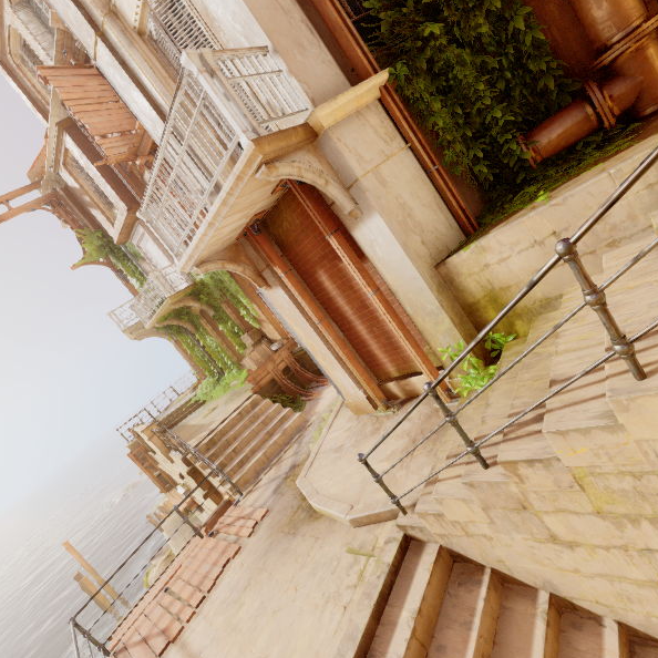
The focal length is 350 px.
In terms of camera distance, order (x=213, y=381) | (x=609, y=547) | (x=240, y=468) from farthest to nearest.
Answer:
(x=213, y=381)
(x=240, y=468)
(x=609, y=547)

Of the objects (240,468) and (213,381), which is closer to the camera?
(240,468)

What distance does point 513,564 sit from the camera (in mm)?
3553

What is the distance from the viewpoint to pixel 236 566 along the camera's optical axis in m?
6.05

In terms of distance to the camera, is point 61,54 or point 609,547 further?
point 61,54

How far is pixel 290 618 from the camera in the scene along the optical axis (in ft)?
14.2

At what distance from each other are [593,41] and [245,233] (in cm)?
543

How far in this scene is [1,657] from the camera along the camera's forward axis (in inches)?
1208

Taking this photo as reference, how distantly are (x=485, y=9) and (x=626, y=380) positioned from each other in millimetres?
5148

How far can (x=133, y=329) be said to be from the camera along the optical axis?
18.1 m

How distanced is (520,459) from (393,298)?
11.4 feet

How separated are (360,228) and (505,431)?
10.5 ft

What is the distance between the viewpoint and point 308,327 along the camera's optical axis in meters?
7.03

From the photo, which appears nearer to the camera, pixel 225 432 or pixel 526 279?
pixel 526 279

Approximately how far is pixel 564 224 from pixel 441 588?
4.22m

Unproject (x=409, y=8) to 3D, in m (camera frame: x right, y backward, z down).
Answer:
(1.11, -4.96, -4.44)

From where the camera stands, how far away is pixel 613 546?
2762 mm

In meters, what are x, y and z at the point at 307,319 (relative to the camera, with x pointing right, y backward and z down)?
(-0.42, -6.94, -0.18)

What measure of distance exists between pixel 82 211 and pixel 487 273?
1978 cm

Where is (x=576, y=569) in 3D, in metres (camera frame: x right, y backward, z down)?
(2.21, -3.12, 2.15)

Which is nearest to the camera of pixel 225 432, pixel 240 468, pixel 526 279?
pixel 526 279

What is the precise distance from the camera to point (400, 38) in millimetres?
5159

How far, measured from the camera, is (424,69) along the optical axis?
4.91m
